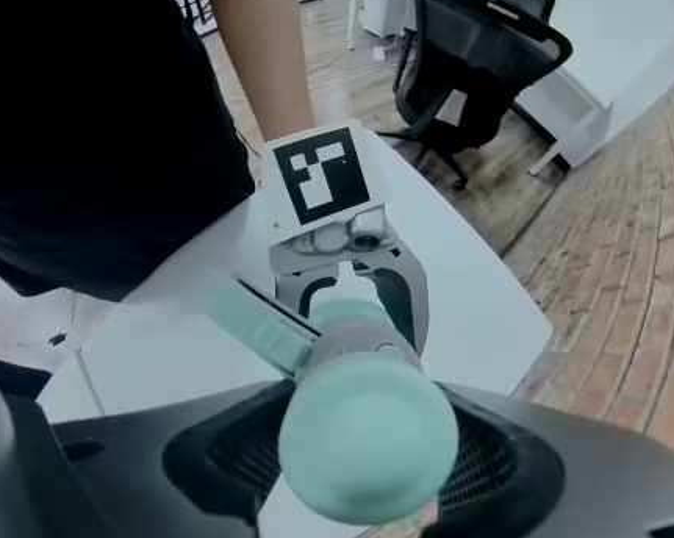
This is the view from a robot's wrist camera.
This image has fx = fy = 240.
Does the spot at pixel (318,91) lie farther from the camera than the spot at pixel (362,288)? Return JSON.
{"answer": true}
Let me know the depth of the spot at pixel (179,254). Use mm. Return JSON.
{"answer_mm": 396}
The spot at pixel (188,243) — depth in mm? Return JSON.
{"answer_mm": 402}
What is the distance between the camera and the spot at pixel (449,304) in mm? Return JSON.
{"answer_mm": 377}
Does the spot at pixel (529,205) appear deeper in the image than the spot at pixel (549,285)? Return JSON.
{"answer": true}
Estimate the distance that separates the spot at pixel (362,288) and the spot at pixel (549,285). Use mm. Return JSON.
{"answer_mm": 550}
